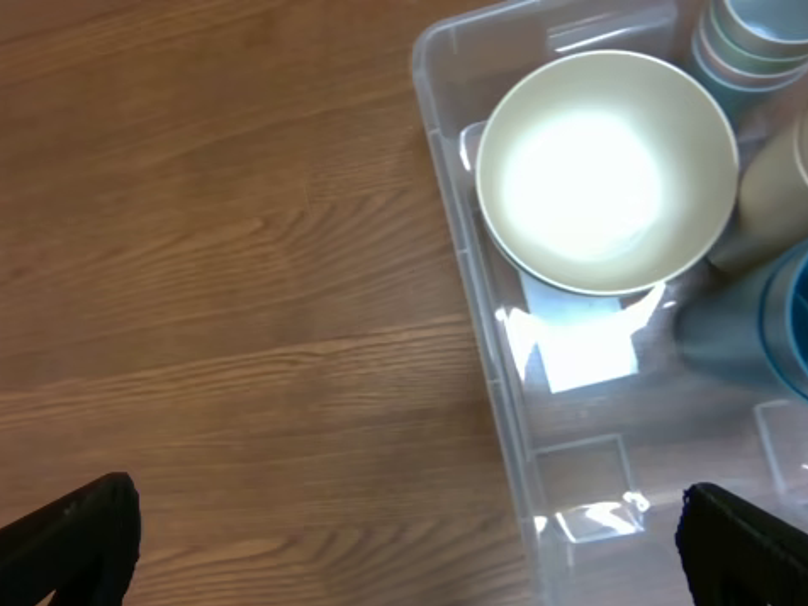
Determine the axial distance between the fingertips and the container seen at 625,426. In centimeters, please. 27.8 cm
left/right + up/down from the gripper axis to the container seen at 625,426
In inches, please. 6.5 in to the right, 8.0 in down
